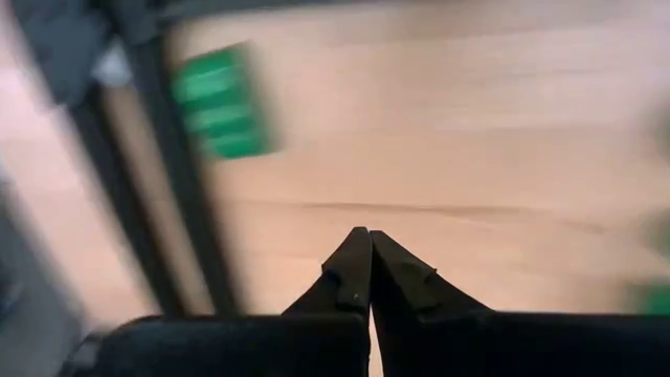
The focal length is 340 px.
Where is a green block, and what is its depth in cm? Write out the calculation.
Location: (215, 95)
Endpoints: (205, 56), (233, 157)
Apparent span = √((233 − 205)² + (157 − 56)²) = 105 px
Real span ≈ 5.7 cm
Depth = focal length × real span ÷ apparent span = 340 × 5.7 ÷ 105 = 18.5 cm
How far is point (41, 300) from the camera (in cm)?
33.5
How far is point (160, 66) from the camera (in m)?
0.183
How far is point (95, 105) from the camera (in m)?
0.203
